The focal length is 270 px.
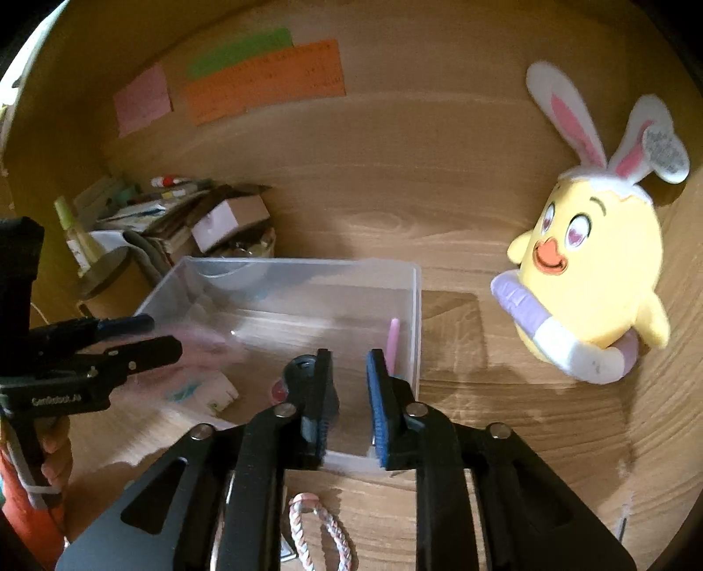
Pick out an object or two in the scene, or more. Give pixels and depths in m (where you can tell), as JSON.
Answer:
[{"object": "braided pink-and-white cord", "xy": [297, 528]}, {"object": "wooden worktop", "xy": [373, 197], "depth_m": 0.289}]

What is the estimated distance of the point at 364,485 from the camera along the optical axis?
0.16 meters

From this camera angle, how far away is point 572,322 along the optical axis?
0.14 meters

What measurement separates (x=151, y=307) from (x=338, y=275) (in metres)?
0.19

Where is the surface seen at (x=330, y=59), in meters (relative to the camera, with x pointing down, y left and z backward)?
(-0.228, 0.016, -0.192)

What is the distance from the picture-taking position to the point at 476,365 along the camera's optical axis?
8.78 inches

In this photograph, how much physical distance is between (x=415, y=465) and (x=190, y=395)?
17.3 cm

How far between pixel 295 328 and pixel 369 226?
0.478 ft

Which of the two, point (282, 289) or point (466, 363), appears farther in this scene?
point (282, 289)

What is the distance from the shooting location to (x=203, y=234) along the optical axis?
28.3cm

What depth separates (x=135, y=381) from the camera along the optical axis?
5.46 inches

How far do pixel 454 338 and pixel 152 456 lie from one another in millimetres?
320

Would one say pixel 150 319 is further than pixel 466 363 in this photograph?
No

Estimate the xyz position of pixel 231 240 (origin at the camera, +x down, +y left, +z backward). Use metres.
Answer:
(-0.061, 0.136, -0.299)

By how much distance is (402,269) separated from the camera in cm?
22.2

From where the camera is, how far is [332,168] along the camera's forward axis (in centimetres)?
27.7

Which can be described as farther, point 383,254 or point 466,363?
point 383,254

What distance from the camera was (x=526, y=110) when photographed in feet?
0.57
